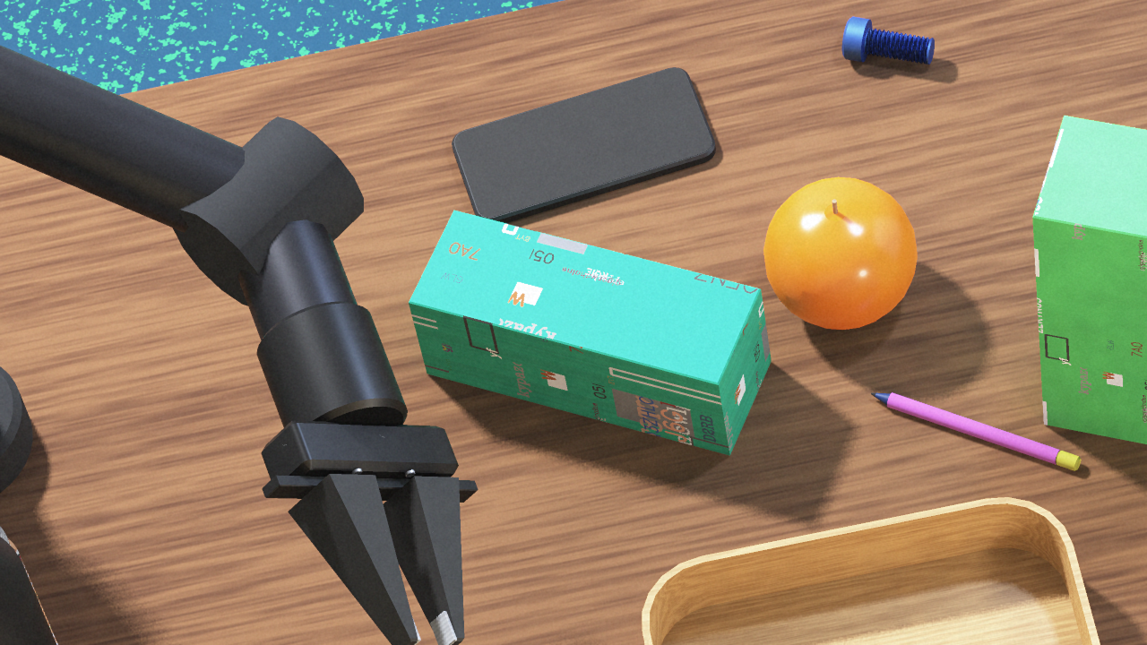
Q1. What depth would a depth sensor at the camera report for the bolt at pixel (883, 43)? [feet]
A1. 8.2 feet.

Q2. Need depth of pixel (399, 455) from the camera. [feet]
A2. 7.0 feet.

Q3. How far is the phone at pixel (583, 146) from where the picture was taken? [feet]
A3. 8.1 feet.

Q4. how far away is the pen at pixel (979, 430) from the camera in this shot
[feet]
A4. 7.7 feet.

Q5. distance from the box at pixel (591, 331) to the pen at pixel (979, 430)? [feet]
A5. 0.7 feet.

Q6. Pixel (317, 439) vs pixel (547, 199): is the first one farther from the camera?
A6. Nope.

Q7. For this image, determine the depth of the box at pixel (591, 331). [feet]
A7. 7.7 feet.

